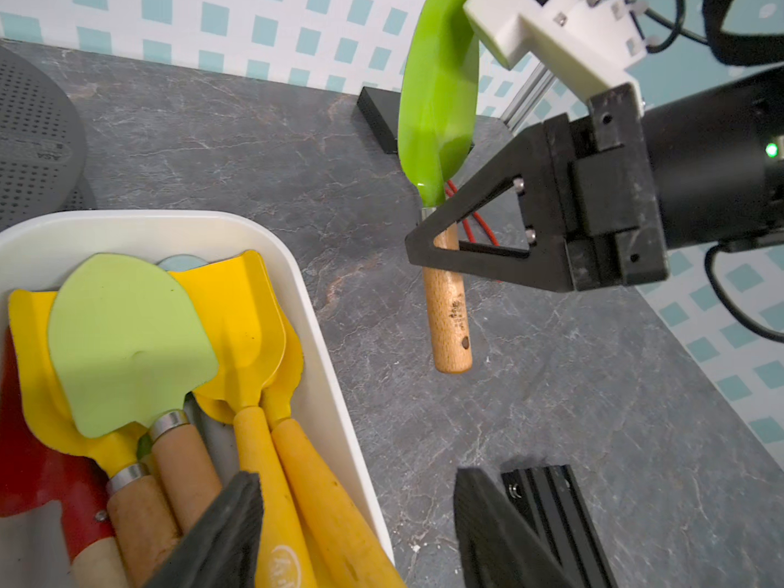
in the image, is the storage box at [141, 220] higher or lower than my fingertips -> higher
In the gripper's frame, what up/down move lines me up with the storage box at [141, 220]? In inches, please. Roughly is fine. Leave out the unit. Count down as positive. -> -1
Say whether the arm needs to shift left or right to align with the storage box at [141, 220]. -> left
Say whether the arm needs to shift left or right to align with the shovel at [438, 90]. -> right
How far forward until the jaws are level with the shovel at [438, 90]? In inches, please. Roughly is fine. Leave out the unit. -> 6
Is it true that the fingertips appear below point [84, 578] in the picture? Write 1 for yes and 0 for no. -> 0
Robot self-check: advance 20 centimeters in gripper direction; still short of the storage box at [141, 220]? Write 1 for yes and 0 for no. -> 0
